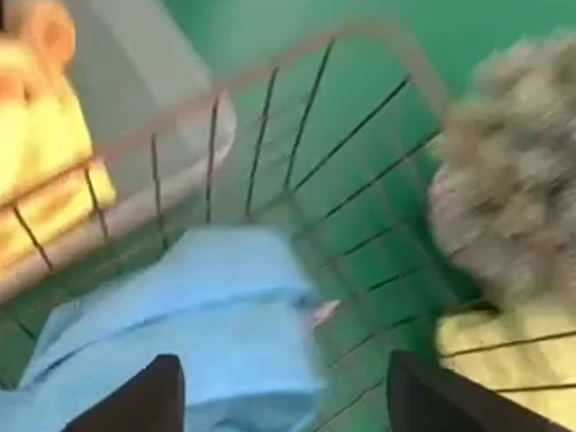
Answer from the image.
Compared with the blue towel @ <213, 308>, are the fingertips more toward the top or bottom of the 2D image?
Bottom.
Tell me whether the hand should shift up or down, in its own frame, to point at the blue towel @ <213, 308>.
Down.
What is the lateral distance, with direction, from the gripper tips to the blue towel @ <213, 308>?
Left: 1.7 centimeters.
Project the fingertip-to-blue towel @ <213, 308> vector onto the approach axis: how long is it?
15.3 centimeters.
